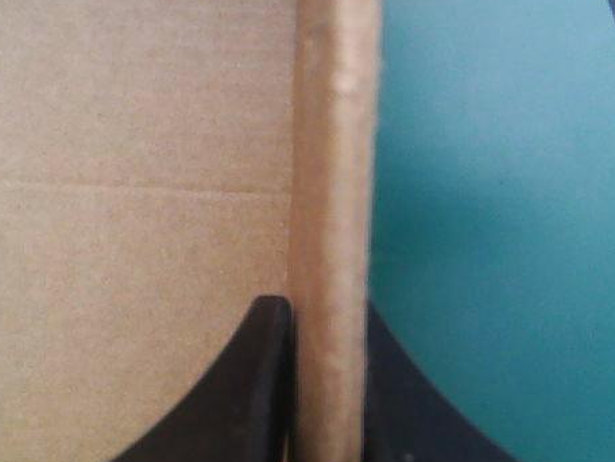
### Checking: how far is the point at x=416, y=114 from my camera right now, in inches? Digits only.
6.4

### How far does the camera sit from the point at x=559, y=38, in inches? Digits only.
6.1

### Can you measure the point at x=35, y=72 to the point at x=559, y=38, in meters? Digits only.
0.124

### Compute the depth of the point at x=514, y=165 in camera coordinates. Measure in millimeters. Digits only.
164

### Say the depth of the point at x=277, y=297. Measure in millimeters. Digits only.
120

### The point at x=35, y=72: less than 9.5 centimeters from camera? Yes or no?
No.

